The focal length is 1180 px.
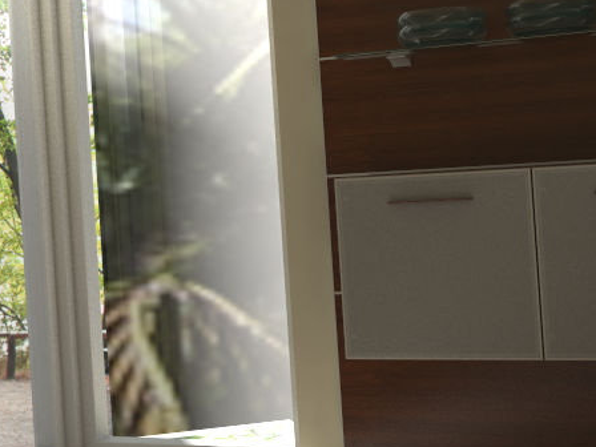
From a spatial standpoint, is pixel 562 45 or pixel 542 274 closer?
pixel 542 274

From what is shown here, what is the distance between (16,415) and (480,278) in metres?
1.86

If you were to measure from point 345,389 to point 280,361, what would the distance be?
346 mm

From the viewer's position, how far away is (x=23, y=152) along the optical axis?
446 centimetres

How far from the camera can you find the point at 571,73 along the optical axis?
3.78m

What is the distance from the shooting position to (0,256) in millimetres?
4308

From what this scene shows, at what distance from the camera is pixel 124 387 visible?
4619mm

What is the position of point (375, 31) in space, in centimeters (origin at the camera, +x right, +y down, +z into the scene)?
(26, -65, 399)

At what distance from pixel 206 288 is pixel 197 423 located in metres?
0.52

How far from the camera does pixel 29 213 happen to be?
4.49m

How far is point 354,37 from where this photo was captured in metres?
4.02

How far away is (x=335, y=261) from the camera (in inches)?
162

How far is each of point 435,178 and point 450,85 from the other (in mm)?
456

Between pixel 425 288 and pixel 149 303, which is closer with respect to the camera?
pixel 425 288

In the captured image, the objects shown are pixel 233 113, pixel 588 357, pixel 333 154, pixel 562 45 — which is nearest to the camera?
pixel 588 357

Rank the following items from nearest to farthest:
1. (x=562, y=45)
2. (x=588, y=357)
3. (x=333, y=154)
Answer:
1. (x=588, y=357)
2. (x=562, y=45)
3. (x=333, y=154)

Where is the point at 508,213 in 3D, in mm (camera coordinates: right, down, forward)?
(626, -31, 3535)

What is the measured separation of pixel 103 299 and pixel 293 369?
83cm

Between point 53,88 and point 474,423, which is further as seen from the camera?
point 53,88

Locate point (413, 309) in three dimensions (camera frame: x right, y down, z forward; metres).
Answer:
(0.35, 0.26, 3.66)

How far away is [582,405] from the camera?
3.84 m

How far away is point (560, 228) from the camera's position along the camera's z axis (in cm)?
348

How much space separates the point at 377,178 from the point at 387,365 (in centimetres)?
73
